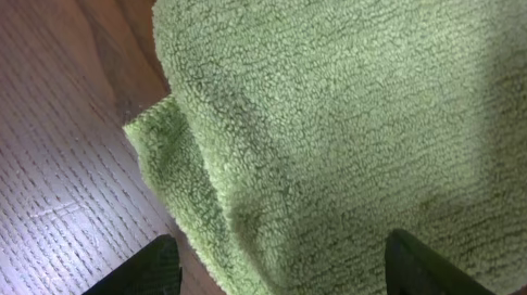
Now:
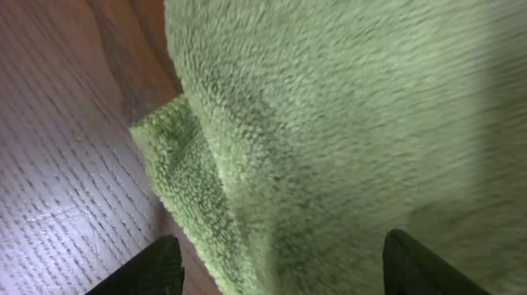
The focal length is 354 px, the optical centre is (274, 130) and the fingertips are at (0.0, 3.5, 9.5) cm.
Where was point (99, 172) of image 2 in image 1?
[96, 170]
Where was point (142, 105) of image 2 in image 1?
[135, 106]
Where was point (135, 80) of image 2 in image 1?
[127, 82]
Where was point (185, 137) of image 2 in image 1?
[174, 133]
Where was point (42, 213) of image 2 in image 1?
[44, 209]
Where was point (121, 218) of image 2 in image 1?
[118, 212]
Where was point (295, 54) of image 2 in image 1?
[273, 53]
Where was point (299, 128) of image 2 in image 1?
[279, 121]
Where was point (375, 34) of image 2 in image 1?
[346, 31]
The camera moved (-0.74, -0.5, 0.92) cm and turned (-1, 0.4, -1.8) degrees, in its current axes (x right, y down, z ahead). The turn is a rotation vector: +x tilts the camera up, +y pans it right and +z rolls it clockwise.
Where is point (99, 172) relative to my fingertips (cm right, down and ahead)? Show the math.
Match in image 1: (96, 170)
Lens distortion: small
Without the rotation = (96, 170) rotated by (1, -0.4, 1.8) degrees = (92, 158)
Parallax in y = 158 − 172 = -14 px
Pixels from centre = 158 − 130 = 28 px
Depth = (focal length × move down − pixels from centre × move ahead) / parallax = (354 × (-0.5) − 28 × 0.92) / (-14) = (-177 − 25.76) / (-14) = -202.76 / (-14) = 14.5 cm
Right of the camera = (x − centre x) × depth / focal length = (99 − 274) × 14.5 / 354 = -7.2 cm
Down from the camera = (y − centre y) × depth / focal length = (172 − 130) × 14.5 / 354 = 1.7 cm
From the fingertips = (right, down, depth) − fingertips = (-7.2, 1.7, 14.5) − (0.0, 3.5, 9.5) = (-7.2, -1.8, 5.0) cm
Would closing now pinch that exact spot? no
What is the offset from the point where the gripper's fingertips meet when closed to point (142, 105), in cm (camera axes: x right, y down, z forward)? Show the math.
Match in image 1: (135, 106)
Lens distortion: small
Without the rotation = (135, 106) rotated by (1, -0.4, 1.8) degrees = (133, 95)
Parallax in y = 95 − 105 = -10 px
Pixels from centre = 95 − 130 = -35 px
Depth = (focal length × move down − pixels from centre × move ahead) / parallax = (354 × (-0.5) − (-35) × 0.92) / (-10) = (-177 − (-32.2)) / (-10) = -144.8 / (-10) = 14.5 cm
Right of the camera = (x − centre x) × depth / focal length = (142 − 274) × 14.5 / 354 = -5.4 cm
Down from the camera = (y − centre y) × depth / focal length = (105 − 130) × 14.5 / 354 = -1.0 cm
From the fingertips = (right, down, depth) − fingertips = (-5.4, -1.0, 14.5) − (0.0, 3.5, 9.5) = (-5.4, -4.5, 5.0) cm
Would closing now pinch that exact spot? no
